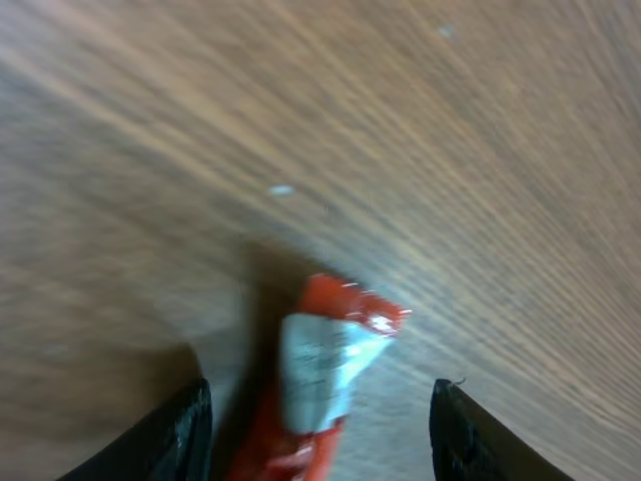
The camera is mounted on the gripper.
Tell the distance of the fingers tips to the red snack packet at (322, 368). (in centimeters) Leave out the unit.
0.8

